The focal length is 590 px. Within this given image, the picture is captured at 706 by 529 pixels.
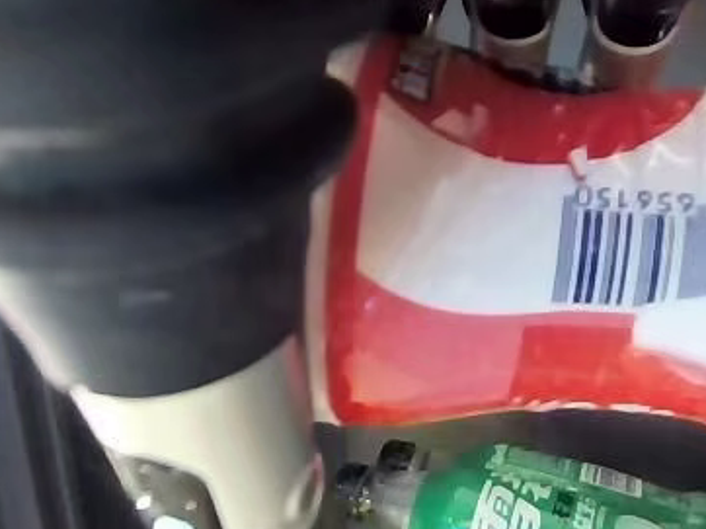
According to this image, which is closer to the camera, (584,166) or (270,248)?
(270,248)

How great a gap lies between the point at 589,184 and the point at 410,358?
0.036m

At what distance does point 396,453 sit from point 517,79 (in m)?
0.271

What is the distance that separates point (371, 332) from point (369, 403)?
0.011 metres

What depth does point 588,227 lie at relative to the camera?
0.268 ft

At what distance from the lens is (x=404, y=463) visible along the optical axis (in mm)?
316

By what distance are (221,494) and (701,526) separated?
274 mm

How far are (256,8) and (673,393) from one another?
0.248 ft

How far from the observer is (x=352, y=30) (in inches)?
2.25

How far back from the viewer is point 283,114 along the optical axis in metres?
0.055

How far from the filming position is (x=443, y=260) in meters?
0.083

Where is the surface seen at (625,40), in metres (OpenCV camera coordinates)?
(0.051, -0.042, 0.107)

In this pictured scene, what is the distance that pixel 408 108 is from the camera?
8.5cm

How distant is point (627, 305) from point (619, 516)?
236 millimetres

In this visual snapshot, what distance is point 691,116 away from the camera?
82 millimetres

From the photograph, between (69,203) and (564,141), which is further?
(564,141)

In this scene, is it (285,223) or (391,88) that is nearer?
(285,223)

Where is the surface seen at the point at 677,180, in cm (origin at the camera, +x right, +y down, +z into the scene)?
(4.6, -1.2, 8.0)

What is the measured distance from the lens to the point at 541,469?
300 mm

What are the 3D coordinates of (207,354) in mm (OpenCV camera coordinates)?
(-15, 10, 66)

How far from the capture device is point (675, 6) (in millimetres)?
92
